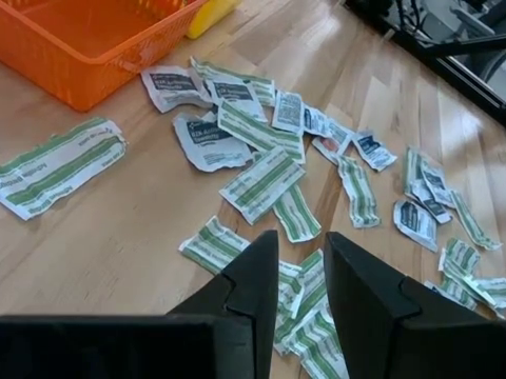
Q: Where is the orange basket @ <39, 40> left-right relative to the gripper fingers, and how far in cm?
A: Probably 13.4 centimeters left.
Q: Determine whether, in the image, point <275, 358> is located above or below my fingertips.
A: In the image, point <275, 358> is below the fingertips.
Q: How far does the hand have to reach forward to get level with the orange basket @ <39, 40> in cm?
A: 10.1 centimeters more.
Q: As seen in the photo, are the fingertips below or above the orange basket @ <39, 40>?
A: In the photo, the fingertips are below the orange basket @ <39, 40>.
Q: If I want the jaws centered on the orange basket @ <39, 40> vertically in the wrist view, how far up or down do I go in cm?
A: Just 7.0 centimeters up.
